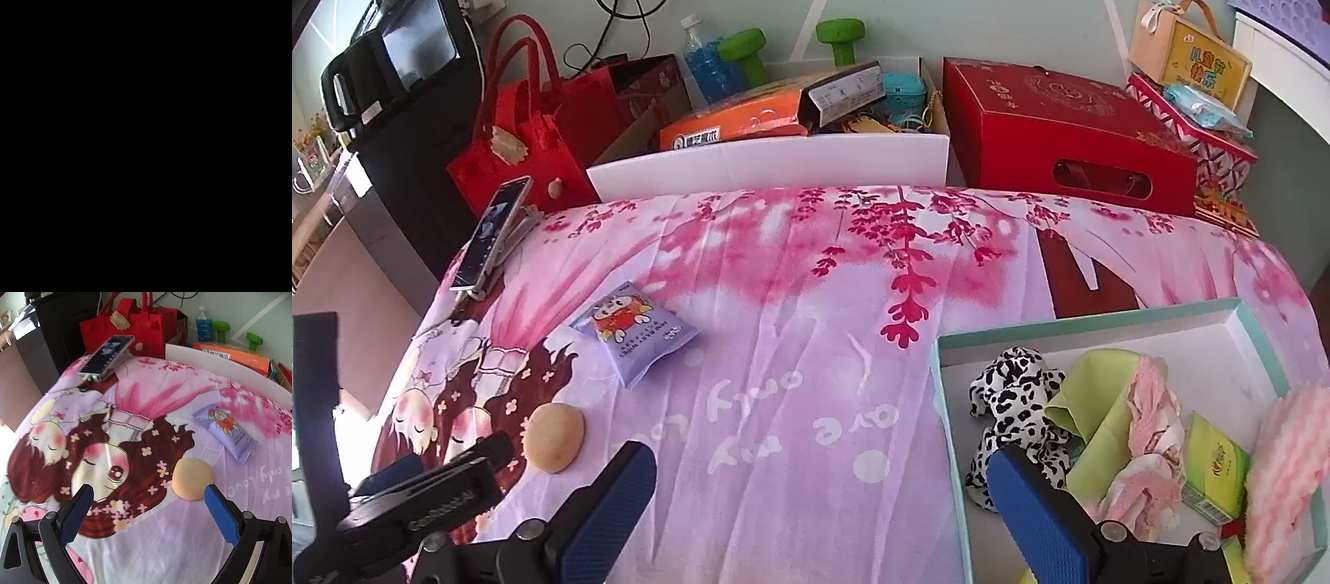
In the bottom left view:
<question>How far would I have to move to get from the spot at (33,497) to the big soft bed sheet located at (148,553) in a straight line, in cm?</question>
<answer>Roughly 17.7 centimeters.</answer>
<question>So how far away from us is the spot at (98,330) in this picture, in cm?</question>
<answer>Roughly 33.6 centimeters.</answer>
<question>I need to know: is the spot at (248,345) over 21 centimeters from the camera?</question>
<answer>Yes.</answer>
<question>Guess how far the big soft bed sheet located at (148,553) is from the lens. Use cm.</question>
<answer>Roughly 11.4 centimeters.</answer>
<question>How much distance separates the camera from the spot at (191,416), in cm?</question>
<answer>Roughly 21.0 centimeters.</answer>
